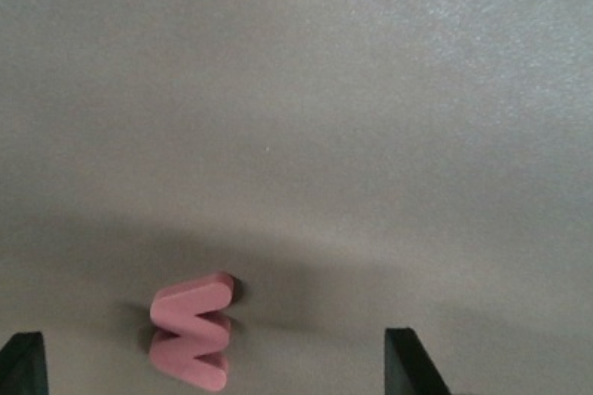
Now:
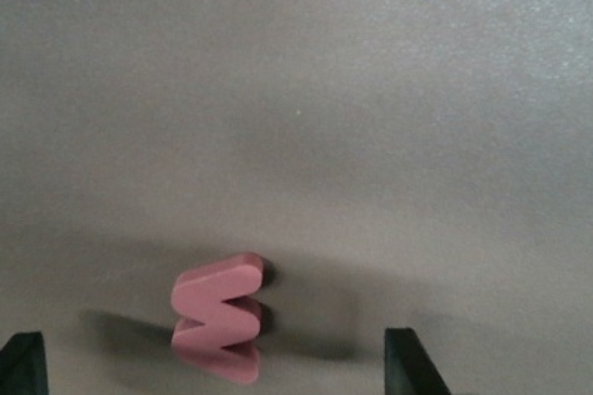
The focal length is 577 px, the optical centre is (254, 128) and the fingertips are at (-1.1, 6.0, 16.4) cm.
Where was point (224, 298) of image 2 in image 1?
[197, 312]
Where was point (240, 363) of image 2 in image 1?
[210, 371]
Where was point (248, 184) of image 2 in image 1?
[224, 210]
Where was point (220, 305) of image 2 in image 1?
[194, 318]
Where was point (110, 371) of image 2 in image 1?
[105, 366]
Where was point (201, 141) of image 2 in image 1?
[181, 171]
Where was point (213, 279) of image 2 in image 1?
[187, 295]
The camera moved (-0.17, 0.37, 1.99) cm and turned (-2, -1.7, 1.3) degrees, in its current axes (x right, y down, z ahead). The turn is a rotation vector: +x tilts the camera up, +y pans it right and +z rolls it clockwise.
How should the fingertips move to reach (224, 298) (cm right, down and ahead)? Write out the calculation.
In image 1: (197, 312)
Lens distortion: small
Without the rotation = (197, 312) rotated by (2, 1.7, -1.3) degrees = (219, 291)
Shift in y = 291 - 298 = -7 px, too small to triangulate
Estimated depth ~ 15.1 cm
Right of the camera = (x - centre x) * depth / focal length = (224 - 254) * 15.1 / 577 = -0.8 cm
Down from the camera = (y - centre y) * depth / focal length = (298 - 128) * 15.1 / 577 = 4.4 cm
From the fingertips = (right, down, depth) - fingertips = (-0.8, 4.4, 15.1) - (-1.1, 6.0, 16.4) = (0.3, -1.6, -1.3) cm
Is that point where the fingertips would close? maybe
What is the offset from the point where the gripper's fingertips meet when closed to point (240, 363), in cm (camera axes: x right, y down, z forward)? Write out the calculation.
In image 1: (210, 371)
Lens distortion: small
Without the rotation = (210, 371) rotated by (2, 1.7, -1.3) degrees = (233, 348)
Shift in y = 348 - 363 = -15 px
Pixels from centre = 348 - 128 = 220 px
Depth = (focal length * move down - pixels from centre * move ahead) / shift = (577 * 0.37 - 220 * 1.99) / (-15) = (213.49 - 437.8) / (-15) = -224.31 / (-15) = 15.0 cm
Right of the camera = (x - centre x) * depth / focal length = (240 - 254) * 15.0 / 577 = -0.4 cm
Down from the camera = (y - centre y) * depth / focal length = (363 - 128) * 15.0 / 577 = 6.1 cm
From the fingertips = (right, down, depth) - fingertips = (-0.4, 6.1, 15.0) - (-1.1, 6.0, 16.4) = (0.7, 0.1, -1.4) cm
Is that point where the fingertips would close? yes
